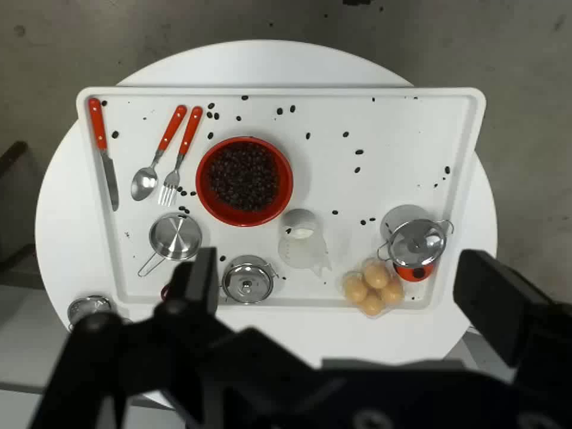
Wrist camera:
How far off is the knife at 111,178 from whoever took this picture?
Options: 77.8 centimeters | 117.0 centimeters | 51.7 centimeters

77.8 centimeters

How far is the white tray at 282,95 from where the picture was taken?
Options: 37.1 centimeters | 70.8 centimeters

70.8 centimeters

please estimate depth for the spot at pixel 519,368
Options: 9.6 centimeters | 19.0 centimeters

9.6 centimeters

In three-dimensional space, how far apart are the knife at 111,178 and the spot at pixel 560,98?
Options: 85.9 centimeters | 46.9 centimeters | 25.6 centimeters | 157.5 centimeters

157.5 centimeters

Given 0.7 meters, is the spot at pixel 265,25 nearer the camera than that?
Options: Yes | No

No

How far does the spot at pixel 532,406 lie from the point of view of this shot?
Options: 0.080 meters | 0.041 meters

0.080 meters

